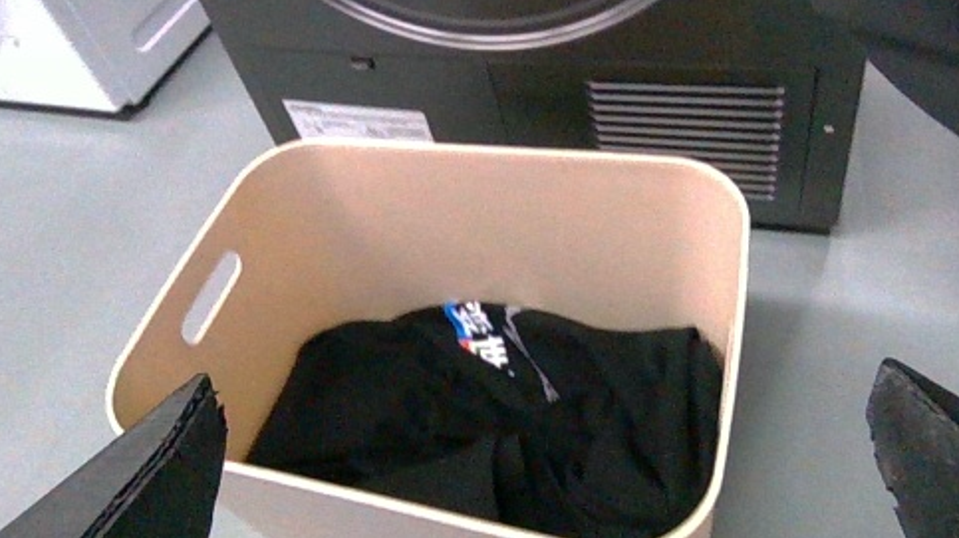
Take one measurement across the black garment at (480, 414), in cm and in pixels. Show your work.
Physical size ≈ 32.7 cm
Endpoints: (284, 389), (715, 446)
Size in pixels = √((715 - 284)² + (446 - 389)²) = 435 px
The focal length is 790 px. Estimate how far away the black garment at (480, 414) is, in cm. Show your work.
Depth = focal length · physical size / size in pixels = 790 · 32.7 / 435 = 59.4 cm
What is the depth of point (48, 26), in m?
1.011
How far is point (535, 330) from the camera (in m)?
0.628
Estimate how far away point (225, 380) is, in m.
0.574
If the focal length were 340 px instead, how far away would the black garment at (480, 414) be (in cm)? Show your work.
Depth = focal length · physical size / size in pixels = 340 · 32.7 / 435 = 25.6 cm
